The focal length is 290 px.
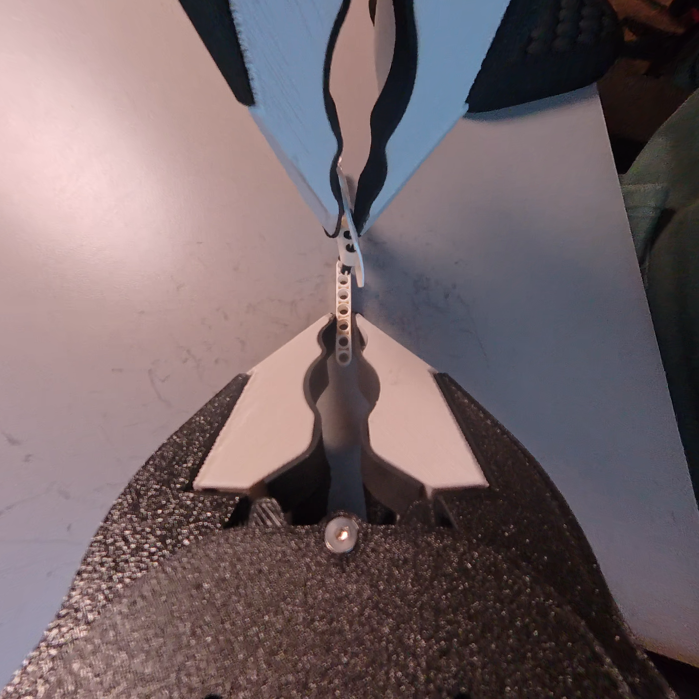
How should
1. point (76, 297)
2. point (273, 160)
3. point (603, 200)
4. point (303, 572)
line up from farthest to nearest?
point (603, 200) > point (273, 160) > point (76, 297) > point (303, 572)

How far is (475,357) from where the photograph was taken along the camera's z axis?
0.535ft

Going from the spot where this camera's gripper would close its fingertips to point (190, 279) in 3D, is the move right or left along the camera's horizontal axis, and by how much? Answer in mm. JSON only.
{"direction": "left", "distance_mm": 80}

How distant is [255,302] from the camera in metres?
0.151

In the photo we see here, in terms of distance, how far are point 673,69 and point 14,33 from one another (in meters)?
1.673

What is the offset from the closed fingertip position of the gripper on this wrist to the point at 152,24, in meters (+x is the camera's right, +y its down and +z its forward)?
(-0.118, -0.180, 0.023)

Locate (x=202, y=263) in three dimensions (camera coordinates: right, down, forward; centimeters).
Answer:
(-7.5, -4.4, 15.1)

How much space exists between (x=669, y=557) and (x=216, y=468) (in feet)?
0.763

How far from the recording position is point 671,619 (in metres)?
0.147

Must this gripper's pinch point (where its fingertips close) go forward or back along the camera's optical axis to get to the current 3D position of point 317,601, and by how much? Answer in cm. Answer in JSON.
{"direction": "back", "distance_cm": 10.8}

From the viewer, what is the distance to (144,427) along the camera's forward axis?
13.1cm

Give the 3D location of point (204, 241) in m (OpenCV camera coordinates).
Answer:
(-0.076, -0.056, 0.153)

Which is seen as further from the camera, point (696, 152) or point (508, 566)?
point (696, 152)

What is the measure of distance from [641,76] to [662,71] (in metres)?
1.213

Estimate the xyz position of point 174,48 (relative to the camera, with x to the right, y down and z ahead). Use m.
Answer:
(-0.104, -0.179, 0.174)

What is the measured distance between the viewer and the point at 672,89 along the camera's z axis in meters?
0.336

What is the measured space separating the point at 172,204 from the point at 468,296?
170 mm

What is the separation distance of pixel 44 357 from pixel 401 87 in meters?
0.176

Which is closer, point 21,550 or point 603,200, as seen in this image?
point 21,550

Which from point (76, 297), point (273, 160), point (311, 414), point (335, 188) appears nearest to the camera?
point (311, 414)

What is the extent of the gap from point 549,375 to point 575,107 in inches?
8.15

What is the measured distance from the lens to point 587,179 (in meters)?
0.204

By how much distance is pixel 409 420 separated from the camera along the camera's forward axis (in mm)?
80

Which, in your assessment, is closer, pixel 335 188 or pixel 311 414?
pixel 311 414

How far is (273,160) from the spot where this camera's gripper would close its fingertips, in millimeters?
106

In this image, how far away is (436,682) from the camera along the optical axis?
0.123ft

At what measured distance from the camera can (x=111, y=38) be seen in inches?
6.65
